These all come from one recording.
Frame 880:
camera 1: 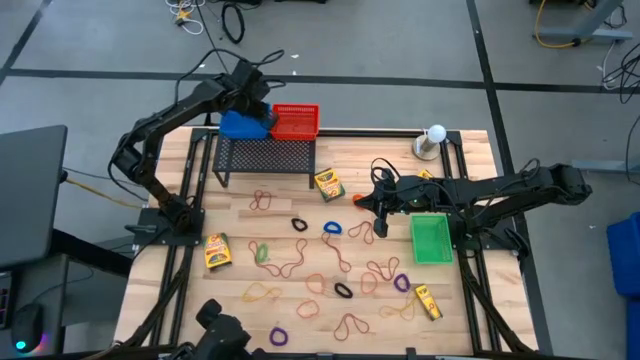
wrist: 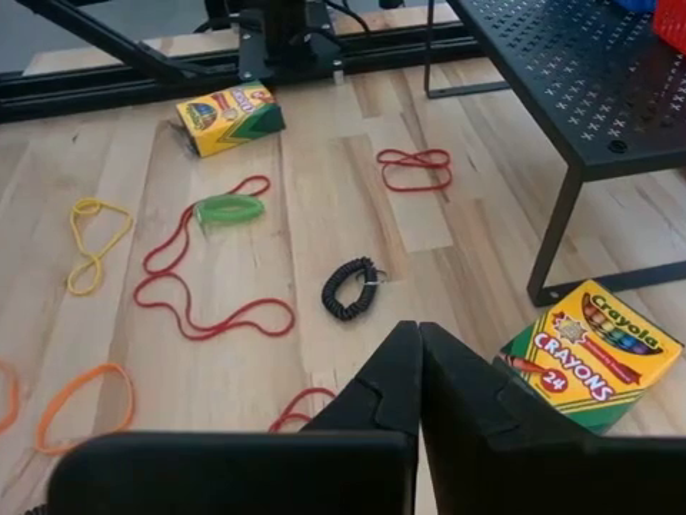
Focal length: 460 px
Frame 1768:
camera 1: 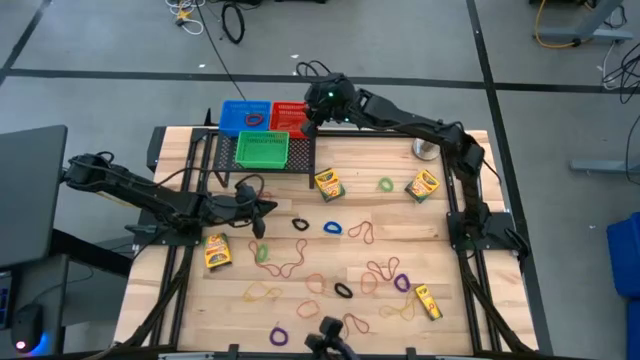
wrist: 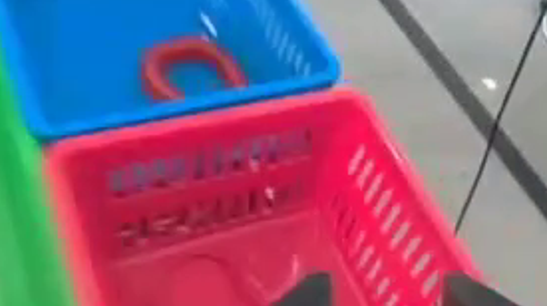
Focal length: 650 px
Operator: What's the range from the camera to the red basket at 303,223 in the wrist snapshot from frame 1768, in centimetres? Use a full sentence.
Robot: The camera's distance to the red basket at 303,223 in the wrist snapshot from frame 1768 comes out to 25.5 cm.
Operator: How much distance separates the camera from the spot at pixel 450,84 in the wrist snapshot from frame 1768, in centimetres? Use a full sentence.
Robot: Looking through the camera, the spot at pixel 450,84 in the wrist snapshot from frame 1768 is about 182.4 cm away.
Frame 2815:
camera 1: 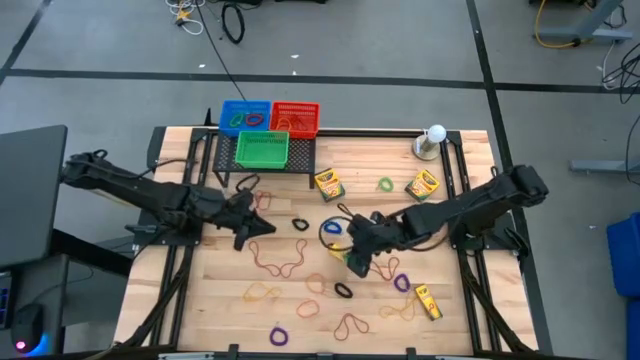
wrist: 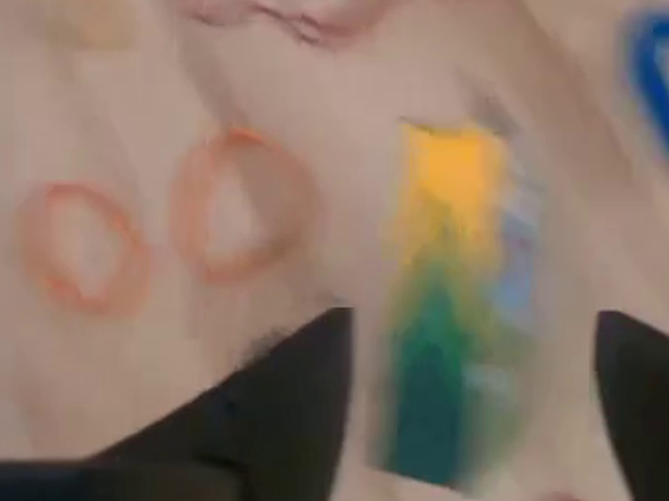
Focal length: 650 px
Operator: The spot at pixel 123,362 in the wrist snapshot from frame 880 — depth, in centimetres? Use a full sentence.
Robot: The z-distance from the camera to the spot at pixel 123,362 in the wrist snapshot from frame 880 is 34.0 cm.
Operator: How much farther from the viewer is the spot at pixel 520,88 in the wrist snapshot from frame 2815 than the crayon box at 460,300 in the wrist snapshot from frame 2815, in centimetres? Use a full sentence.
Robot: Taking the crayon box at 460,300 in the wrist snapshot from frame 2815 as the reference, the spot at pixel 520,88 in the wrist snapshot from frame 2815 is farther away by 8.3 cm.
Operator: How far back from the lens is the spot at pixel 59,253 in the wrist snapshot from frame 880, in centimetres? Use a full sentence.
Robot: The camera sees the spot at pixel 59,253 in the wrist snapshot from frame 880 at a depth of 41.9 cm.
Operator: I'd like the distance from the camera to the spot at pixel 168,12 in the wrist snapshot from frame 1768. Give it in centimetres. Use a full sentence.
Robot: Measured from the camera, the spot at pixel 168,12 in the wrist snapshot from frame 1768 is 32.9 cm away.
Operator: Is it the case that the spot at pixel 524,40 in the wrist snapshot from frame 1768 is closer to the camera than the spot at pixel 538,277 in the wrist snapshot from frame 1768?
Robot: no
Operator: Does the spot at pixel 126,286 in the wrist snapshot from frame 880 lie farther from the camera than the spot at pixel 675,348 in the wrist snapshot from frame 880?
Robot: yes
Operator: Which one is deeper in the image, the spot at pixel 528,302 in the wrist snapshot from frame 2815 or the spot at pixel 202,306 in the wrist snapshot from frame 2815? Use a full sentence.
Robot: Of the two, the spot at pixel 202,306 in the wrist snapshot from frame 2815 and the spot at pixel 528,302 in the wrist snapshot from frame 2815, the farther is the spot at pixel 202,306 in the wrist snapshot from frame 2815.
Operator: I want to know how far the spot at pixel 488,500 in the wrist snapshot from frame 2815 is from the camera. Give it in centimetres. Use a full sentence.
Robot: In camera coordinates, the spot at pixel 488,500 in the wrist snapshot from frame 2815 has a depth of 23.3 cm.
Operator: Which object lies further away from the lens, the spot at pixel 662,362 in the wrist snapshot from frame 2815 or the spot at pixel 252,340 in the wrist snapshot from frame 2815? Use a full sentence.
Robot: Between the spot at pixel 662,362 in the wrist snapshot from frame 2815 and the spot at pixel 252,340 in the wrist snapshot from frame 2815, the object deeper in the scene is the spot at pixel 252,340 in the wrist snapshot from frame 2815.
